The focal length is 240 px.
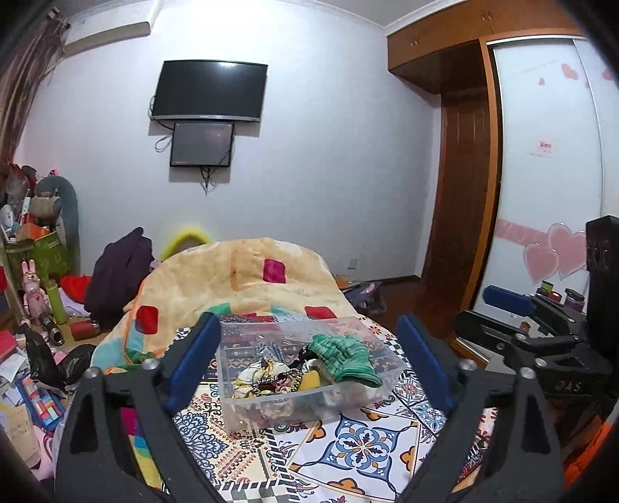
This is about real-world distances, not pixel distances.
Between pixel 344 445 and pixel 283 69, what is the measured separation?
1.91 meters

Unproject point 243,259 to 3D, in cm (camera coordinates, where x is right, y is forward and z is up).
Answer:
(-22.9, 80.5, -3.3)

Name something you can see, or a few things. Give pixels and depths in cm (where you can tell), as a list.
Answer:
- blanket [248, 286]: 74.8 cm
- ribbed green knit cloth [344, 358]: 28.6 cm
- storage bin [387, 372]

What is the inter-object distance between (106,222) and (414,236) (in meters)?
2.69

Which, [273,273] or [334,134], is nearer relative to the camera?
[273,273]

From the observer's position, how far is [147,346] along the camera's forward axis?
483 mm

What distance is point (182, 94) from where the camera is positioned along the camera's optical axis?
3.566ft

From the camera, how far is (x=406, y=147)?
191.6 centimetres

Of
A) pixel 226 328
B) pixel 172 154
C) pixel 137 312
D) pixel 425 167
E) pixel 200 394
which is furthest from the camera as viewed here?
pixel 425 167

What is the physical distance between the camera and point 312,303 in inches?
29.79

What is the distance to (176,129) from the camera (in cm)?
115.1

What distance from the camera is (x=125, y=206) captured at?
3.969 feet

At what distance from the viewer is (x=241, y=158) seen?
1.44 m

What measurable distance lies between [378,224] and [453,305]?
104.4 cm

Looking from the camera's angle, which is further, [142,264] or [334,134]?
[334,134]

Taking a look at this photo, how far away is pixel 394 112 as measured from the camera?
1766 mm

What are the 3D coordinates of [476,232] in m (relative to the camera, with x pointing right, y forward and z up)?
(1.417, 1.661, 0.146)

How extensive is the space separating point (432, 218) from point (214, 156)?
6.719 feet
